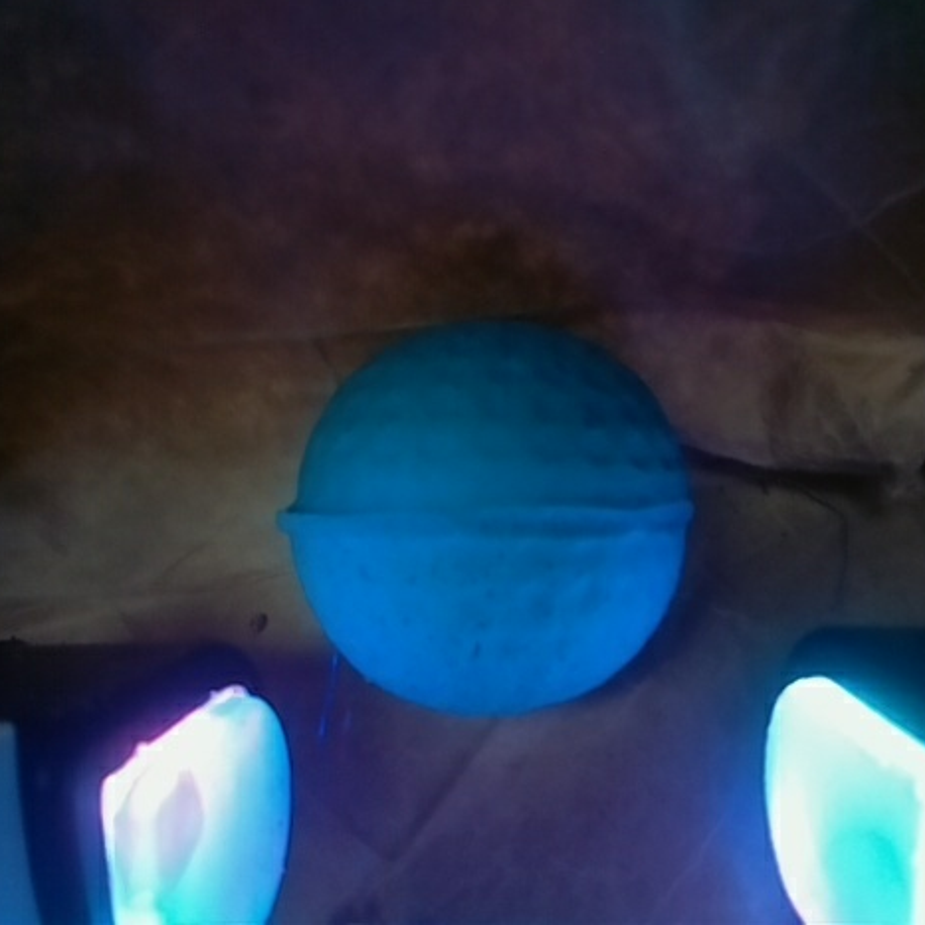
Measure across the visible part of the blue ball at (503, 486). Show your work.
Actual size ≈ 3.8 cm
Edges: (420, 703), (562, 333)
Size in the image = √((562 − 420)² + (703 − 333)²) = 396 px
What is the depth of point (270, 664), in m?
0.082
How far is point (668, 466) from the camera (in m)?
0.063
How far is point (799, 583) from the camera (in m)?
0.077
